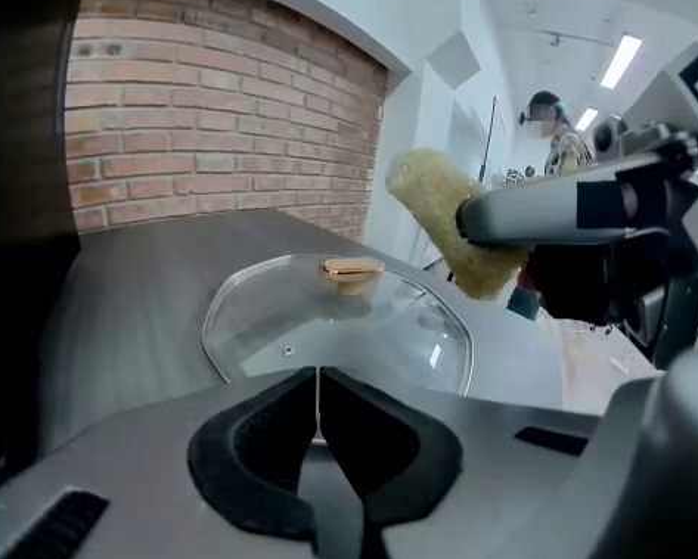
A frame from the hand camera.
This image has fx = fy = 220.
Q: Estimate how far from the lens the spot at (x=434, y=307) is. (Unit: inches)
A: 12.6 in
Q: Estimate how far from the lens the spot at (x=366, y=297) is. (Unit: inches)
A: 12.5 in
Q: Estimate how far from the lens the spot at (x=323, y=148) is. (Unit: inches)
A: 30.3 in
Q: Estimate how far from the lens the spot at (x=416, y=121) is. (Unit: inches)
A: 33.8 in
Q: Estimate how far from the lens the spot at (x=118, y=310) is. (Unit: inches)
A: 7.1 in
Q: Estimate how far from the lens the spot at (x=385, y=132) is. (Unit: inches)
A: 37.7 in
